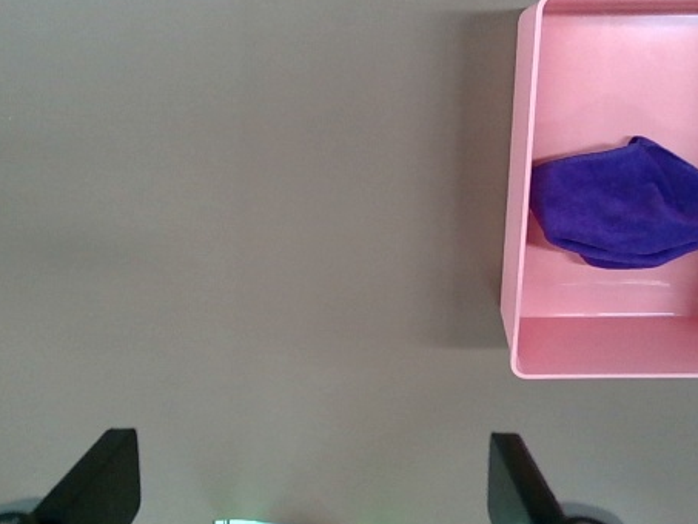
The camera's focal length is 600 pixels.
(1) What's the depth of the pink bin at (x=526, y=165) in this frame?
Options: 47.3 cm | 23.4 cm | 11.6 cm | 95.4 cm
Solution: 47.3 cm
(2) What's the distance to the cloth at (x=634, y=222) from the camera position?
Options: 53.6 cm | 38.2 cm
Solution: 53.6 cm
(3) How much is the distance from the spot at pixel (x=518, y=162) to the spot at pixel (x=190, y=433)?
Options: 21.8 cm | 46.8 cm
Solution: 46.8 cm
